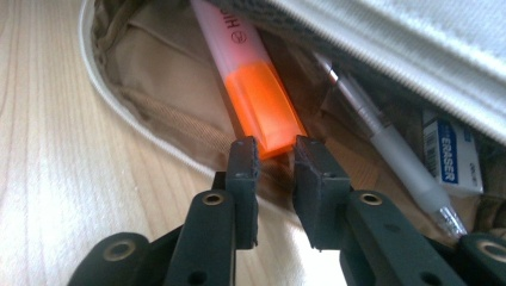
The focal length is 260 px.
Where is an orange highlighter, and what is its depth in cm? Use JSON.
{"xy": [269, 122], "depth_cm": 9.4}
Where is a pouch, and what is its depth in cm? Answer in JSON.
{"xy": [153, 73], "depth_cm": 12.5}
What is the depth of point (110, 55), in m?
0.124
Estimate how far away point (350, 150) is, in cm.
11.1
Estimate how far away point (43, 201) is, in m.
0.108
